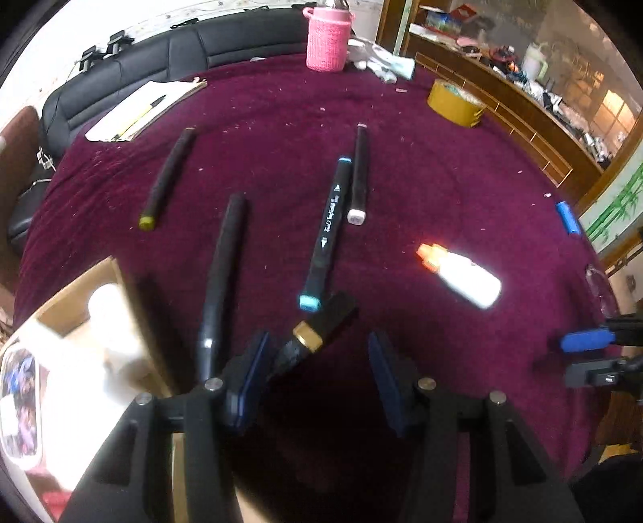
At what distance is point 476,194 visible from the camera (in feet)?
0.79

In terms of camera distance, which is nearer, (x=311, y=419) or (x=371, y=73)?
(x=311, y=419)

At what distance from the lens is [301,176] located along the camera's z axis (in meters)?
0.22

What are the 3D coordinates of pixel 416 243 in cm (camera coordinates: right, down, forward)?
(8.0, -2.3, 19.6)

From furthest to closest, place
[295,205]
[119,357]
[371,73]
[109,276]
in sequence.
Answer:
[371,73], [295,205], [109,276], [119,357]

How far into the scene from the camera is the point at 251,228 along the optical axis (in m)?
0.19

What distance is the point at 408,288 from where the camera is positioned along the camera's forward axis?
0.18 metres

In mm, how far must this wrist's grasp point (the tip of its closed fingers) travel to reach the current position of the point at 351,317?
33

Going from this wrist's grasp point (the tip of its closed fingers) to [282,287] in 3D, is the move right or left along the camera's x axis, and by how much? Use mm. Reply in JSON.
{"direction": "left", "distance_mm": 26}

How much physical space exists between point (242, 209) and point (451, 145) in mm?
302

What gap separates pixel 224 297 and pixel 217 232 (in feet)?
0.20

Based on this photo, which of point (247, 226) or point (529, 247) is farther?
point (529, 247)

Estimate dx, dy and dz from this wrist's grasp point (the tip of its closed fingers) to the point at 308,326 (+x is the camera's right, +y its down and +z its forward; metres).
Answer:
(-0.007, -0.003, 0.009)

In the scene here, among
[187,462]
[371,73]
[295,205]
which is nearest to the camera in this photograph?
[187,462]

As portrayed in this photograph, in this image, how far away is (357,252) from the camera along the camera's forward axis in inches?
7.34

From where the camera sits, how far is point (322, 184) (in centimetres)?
21.5

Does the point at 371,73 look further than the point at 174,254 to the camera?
Yes

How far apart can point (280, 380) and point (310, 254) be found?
0.09 metres

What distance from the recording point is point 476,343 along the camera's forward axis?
0.525ft

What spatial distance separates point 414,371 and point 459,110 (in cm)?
44.3

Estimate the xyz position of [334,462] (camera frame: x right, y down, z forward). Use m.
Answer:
(0.008, 0.117, 0.117)

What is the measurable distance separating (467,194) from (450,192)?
0.092 feet

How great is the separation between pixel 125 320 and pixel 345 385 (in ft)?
0.45

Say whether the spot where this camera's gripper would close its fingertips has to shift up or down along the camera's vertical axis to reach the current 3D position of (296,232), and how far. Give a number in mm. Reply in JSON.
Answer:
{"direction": "up", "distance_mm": 64}

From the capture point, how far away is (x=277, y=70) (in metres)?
0.36

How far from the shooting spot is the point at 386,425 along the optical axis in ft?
0.43

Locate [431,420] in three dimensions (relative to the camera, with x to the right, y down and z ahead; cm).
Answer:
(3.2, 4.3, 5.7)
